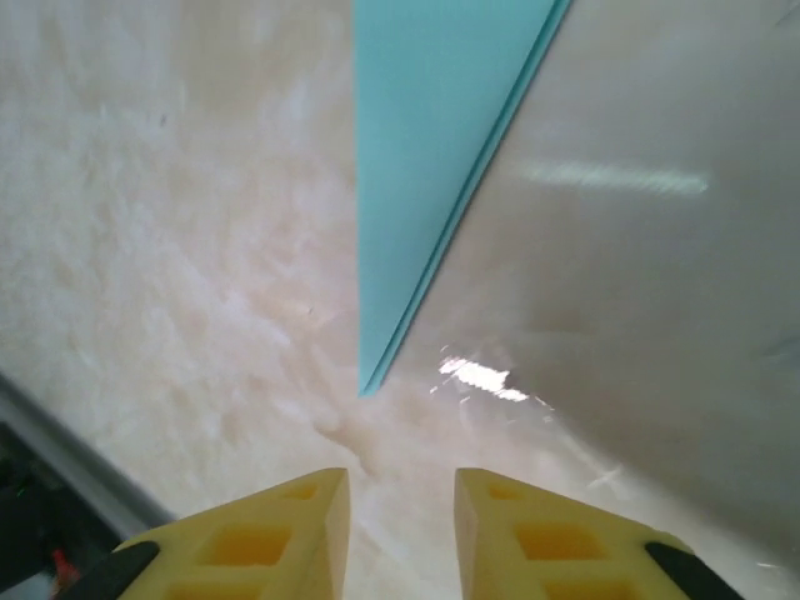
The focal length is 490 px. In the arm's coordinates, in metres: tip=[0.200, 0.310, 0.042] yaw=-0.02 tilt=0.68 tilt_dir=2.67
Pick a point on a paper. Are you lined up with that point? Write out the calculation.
Paper: pixel (445, 68)
Spot straight below the gripper: (485, 429)
Error right in the picture ≈ -0.011 m
Error up in the picture ≈ 0.084 m
Picture right, in the arm's axes = (cos(yaw), sin(yaw)) = (cos(-0.02), sin(-0.02)) = (1.000, -0.020)
Picture up, in the arm's axes = (-sin(yaw), cos(yaw)) = (0.020, 1.000)
Move = error right × picture right + error up × picture up = -0.011 × (1.000, -0.020) + 0.084 × (0.020, 1.000) = (-0.009, 0.084) m
New position = tip + move = (0.200, 0.310) + (-0.009, 0.084) = (0.191, 0.394) m
Distance to move = √((-0.009)² + 0.084²) = 0.084 m
Lined up (within 0.02 m)? 0.084 ≥ 0.02, so no
